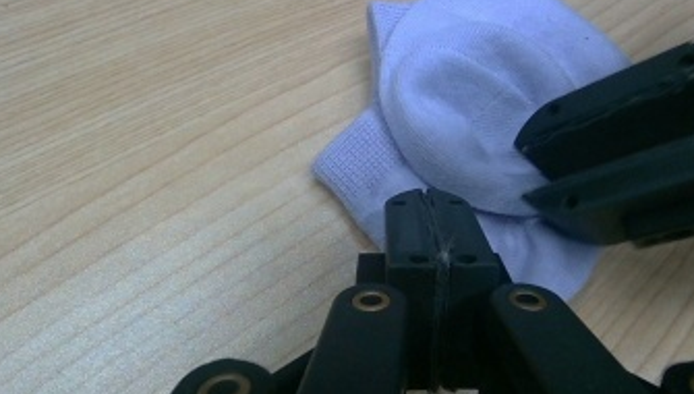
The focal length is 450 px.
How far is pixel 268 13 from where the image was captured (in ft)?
0.514

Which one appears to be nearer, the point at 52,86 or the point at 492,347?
the point at 492,347

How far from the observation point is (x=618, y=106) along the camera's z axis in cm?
9.4

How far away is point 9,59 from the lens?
0.145m

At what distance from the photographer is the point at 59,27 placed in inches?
5.98

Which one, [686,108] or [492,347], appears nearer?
[492,347]

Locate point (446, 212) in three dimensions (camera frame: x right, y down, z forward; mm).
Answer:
(18, 3, 78)

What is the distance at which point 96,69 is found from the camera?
0.143 m

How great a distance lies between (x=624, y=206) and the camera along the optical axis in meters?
0.088

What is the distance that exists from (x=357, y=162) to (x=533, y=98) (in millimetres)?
51

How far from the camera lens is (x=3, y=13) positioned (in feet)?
0.508

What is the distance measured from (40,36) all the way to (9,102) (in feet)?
0.089

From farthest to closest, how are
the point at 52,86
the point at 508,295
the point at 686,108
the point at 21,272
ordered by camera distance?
1. the point at 52,86
2. the point at 21,272
3. the point at 686,108
4. the point at 508,295

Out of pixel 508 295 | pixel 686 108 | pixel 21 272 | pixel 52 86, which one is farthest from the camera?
pixel 52 86

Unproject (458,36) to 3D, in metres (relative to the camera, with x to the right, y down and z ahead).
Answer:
(0.030, -0.043, 0.121)

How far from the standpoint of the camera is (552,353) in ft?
0.149

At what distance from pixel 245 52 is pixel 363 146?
5.8 cm

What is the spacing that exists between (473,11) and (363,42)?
37mm

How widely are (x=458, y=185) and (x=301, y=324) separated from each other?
4.9 centimetres

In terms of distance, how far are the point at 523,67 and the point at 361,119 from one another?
0.152 feet

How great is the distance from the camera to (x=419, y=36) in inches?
4.82

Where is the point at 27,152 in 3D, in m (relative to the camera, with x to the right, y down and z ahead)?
(-0.085, -0.012, 0.128)

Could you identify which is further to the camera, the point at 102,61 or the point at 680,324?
the point at 102,61
